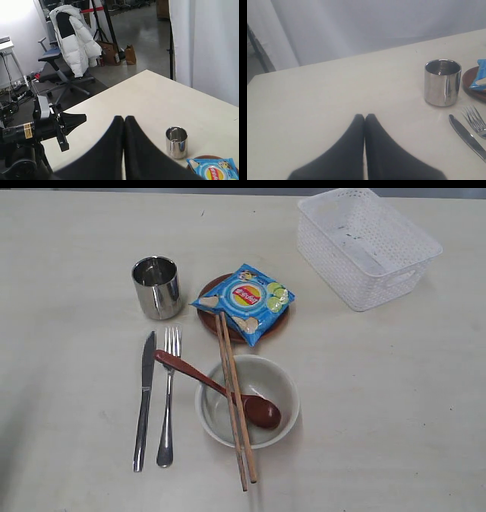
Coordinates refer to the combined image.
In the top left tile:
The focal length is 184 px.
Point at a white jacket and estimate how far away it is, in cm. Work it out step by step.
Location: (73, 37)
Edge pixels: (59, 47), (90, 30)
Span in the image = √((90 − 59)² + (47 − 30)²) = 35 px
Actual span ≈ 39.2 cm
Depth = focal length × actual span ÷ span in the image = 184 × 39.2 ÷ 35 = 206.1 cm
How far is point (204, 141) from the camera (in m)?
0.636
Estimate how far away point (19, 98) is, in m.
2.609
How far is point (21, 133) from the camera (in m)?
0.467
